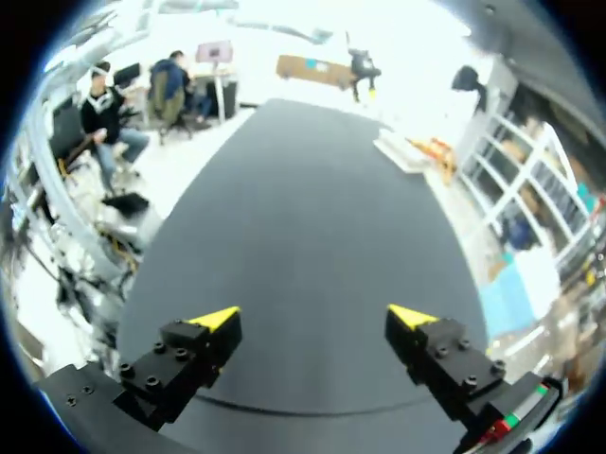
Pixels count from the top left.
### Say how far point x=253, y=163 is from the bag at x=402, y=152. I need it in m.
0.496 m.

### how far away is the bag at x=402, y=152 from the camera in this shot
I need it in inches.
24.0 in.

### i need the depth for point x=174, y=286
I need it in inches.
9.4 in.

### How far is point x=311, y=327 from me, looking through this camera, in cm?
25.5 cm.

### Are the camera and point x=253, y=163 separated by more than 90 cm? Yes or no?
No.

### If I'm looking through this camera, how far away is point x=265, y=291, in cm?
27.3 cm.

